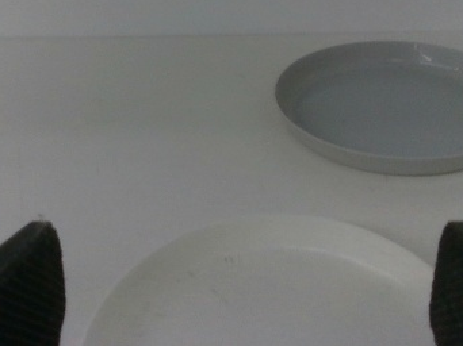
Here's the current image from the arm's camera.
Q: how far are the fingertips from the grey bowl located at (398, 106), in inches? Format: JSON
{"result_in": 15.9}
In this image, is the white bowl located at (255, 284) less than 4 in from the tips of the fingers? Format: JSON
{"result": false}
